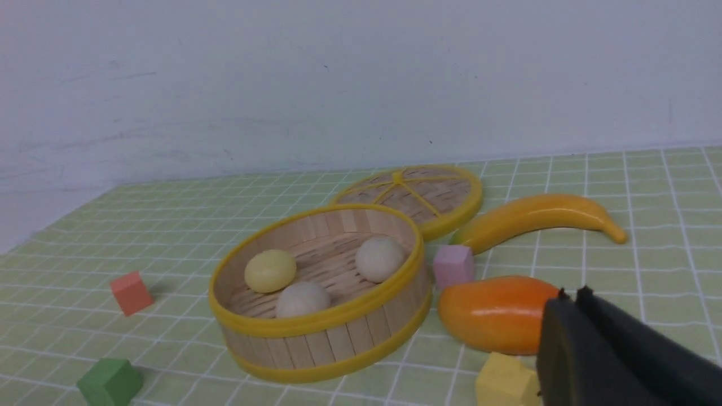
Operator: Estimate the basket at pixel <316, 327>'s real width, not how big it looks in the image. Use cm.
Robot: ~20.4 cm
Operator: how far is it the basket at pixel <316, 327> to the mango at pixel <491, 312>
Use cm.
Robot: ~14.8 cm
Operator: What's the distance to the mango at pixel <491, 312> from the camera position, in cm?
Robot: ~42.6 cm
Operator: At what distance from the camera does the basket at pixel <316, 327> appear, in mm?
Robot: ~439 mm
